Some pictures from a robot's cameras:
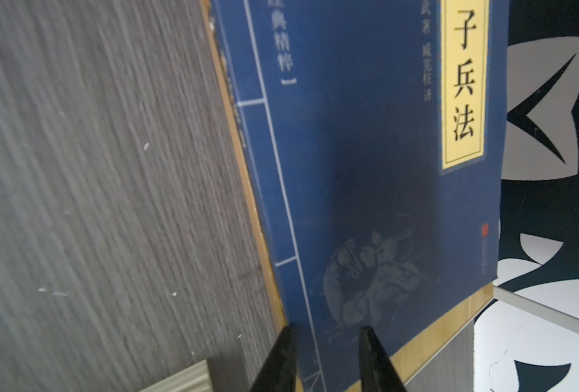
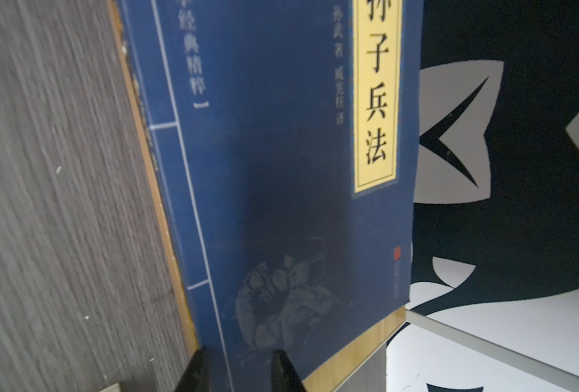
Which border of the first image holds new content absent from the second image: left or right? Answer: Left
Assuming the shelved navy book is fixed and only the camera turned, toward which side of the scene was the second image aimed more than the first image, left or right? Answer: Right
